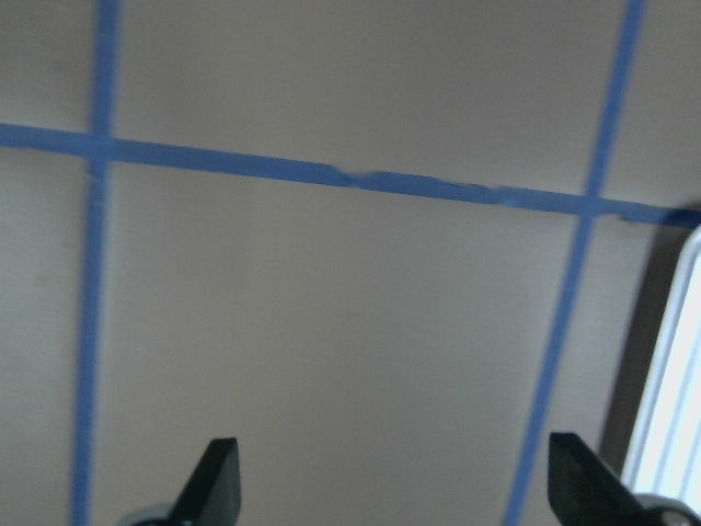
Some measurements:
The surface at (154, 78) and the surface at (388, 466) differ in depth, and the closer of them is the surface at (154, 78).
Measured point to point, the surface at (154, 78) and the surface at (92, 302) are 10.8 centimeters apart.
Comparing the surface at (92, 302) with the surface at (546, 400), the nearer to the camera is the surface at (92, 302).
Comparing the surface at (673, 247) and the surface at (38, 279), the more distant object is the surface at (673, 247).
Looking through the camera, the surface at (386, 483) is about 28.2 centimeters away.
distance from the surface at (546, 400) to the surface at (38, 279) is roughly 26.7 centimeters
